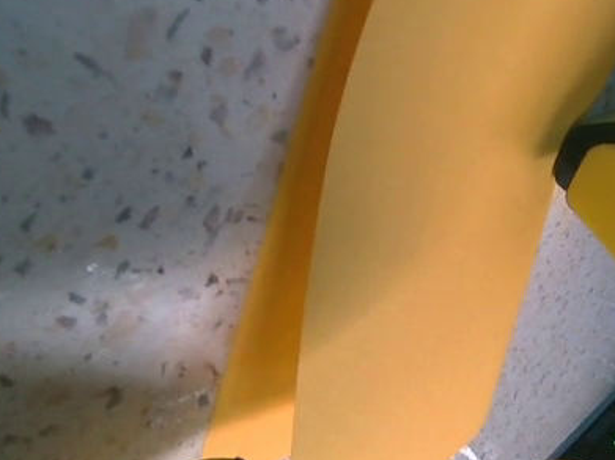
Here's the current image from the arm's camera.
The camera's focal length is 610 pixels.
the surface at 340,149 observed depth	9.3 cm
distance between the surface at 452,178 and the surface at 200,266	5.7 cm
depth diff the surface at 452,178 - the surface at 220,349	2.4 cm
